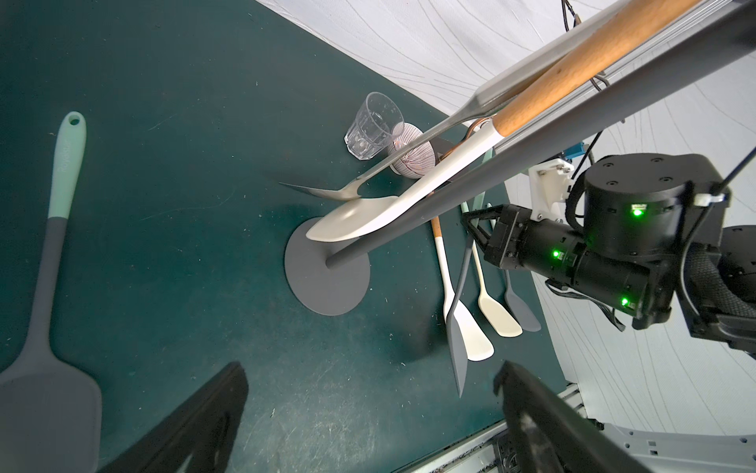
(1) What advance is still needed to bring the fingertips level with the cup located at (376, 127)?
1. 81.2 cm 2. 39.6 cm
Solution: 2
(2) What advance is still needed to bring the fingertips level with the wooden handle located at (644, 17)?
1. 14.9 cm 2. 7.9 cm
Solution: 2
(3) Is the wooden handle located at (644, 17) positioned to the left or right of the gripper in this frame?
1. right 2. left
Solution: 1
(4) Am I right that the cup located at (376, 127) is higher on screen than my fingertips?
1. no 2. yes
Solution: 2
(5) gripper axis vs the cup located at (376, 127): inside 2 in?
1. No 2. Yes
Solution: 2
